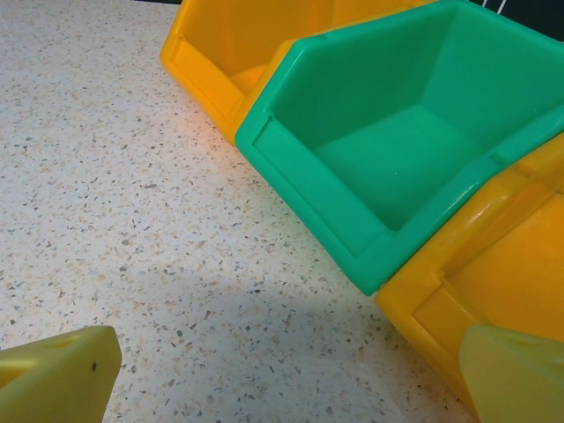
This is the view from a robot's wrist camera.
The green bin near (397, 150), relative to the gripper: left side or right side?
right
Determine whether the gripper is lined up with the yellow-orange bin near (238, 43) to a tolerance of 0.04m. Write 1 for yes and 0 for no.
0
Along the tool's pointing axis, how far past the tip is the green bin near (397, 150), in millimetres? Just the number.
177
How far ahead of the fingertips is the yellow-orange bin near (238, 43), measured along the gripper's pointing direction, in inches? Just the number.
10.0
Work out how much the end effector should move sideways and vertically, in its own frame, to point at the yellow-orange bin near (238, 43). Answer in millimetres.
left: 40, up: 74
